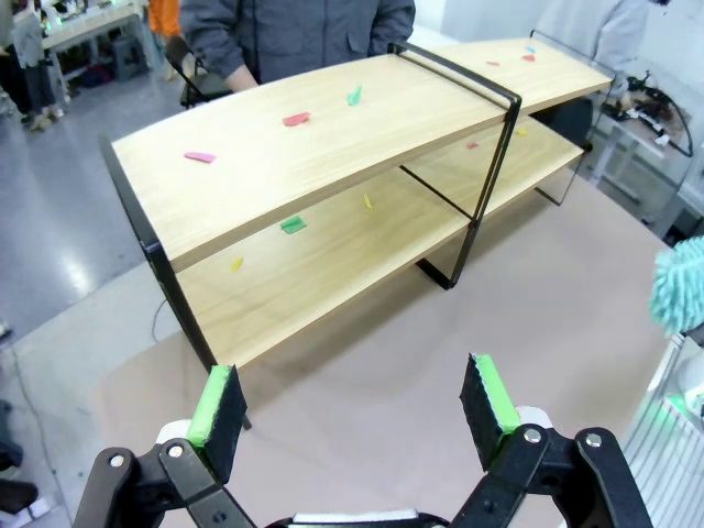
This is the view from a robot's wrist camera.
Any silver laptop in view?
no
